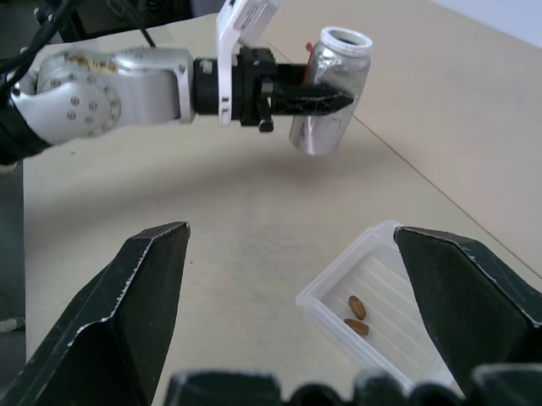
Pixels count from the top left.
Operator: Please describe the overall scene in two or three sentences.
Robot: A silver and black robotic arm extends from the upper left and grips a shiny cylindrical container with a white rim above a pale table. On the table sits a shallow translucent plastic tray with two small brown, almond-like items inside. The dark jaws of another gripper frame the lower part of the view.
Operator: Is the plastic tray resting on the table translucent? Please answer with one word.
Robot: Yes
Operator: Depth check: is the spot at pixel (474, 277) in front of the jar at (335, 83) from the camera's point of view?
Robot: Yes
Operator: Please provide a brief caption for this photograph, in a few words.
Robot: Robot arm holding a container above a table
